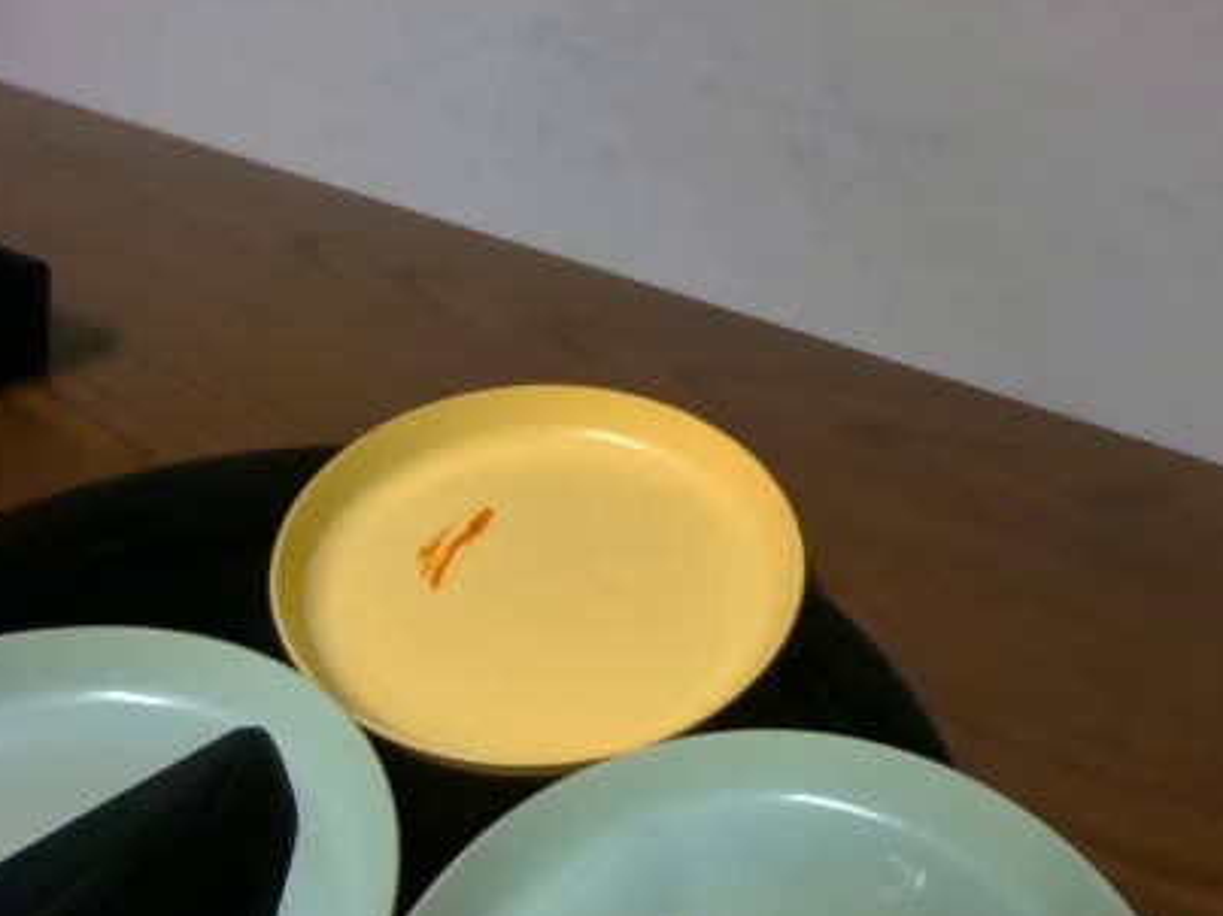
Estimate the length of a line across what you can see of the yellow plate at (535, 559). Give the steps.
Physical size ~ 17.9 cm
Edge pixels: (279, 633), (794, 519)
Size in pixels = sqrt((794 - 279)**2 + (633 - 519)**2) = 527 px
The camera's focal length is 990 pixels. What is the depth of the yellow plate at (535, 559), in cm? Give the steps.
Depth = focal length * physical size / size in pixels = 990 * 17.9 / 527 = 33.6 cm
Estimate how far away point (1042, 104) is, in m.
0.52
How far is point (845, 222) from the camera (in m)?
0.59
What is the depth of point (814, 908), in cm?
26.3
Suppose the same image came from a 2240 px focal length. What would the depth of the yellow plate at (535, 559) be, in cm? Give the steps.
Depth = focal length * physical size / size in pixels = 2240 * 17.9 / 527 = 76.1 cm
